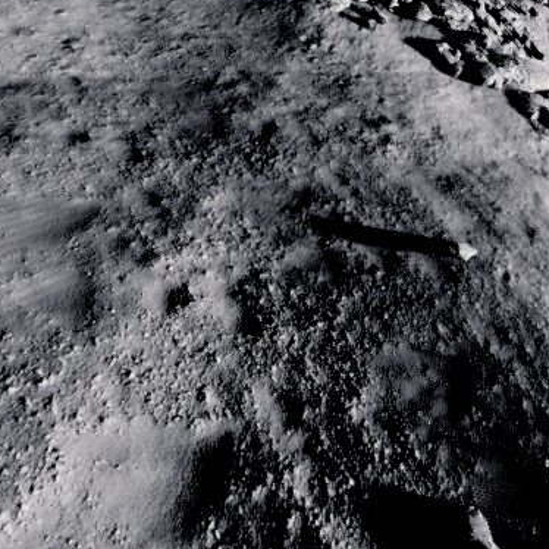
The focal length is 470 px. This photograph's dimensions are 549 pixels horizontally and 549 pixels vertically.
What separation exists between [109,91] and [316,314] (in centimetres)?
660

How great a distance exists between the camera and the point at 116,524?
358 cm

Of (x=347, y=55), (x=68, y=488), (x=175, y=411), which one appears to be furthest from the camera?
(x=347, y=55)

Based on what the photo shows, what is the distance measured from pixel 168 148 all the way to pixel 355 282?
4248mm

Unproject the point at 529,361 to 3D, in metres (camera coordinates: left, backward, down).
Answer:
(-3.71, -7.58, 1.37)

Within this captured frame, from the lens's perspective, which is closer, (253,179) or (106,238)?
(106,238)

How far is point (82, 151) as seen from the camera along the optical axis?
311 inches

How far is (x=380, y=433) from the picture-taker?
225 inches

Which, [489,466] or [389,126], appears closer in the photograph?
[489,466]

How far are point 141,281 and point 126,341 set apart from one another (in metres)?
1.08

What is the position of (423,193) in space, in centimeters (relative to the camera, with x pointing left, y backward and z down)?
(-297, -1064, -160)

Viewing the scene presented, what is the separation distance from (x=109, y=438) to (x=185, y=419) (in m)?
0.83

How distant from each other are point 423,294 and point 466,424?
2374 millimetres

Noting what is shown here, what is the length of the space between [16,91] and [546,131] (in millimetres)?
15138

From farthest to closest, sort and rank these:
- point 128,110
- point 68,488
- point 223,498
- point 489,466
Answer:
point 128,110, point 489,466, point 223,498, point 68,488

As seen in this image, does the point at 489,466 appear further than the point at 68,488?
Yes

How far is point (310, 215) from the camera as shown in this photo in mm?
8757

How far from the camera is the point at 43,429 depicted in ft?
12.8

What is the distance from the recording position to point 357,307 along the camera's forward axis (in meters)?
7.34

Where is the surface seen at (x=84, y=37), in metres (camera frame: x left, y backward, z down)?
(4.45, -11.00, -5.41)

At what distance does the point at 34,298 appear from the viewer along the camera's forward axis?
510 centimetres

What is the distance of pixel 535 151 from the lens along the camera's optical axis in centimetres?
1538

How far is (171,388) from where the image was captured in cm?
485
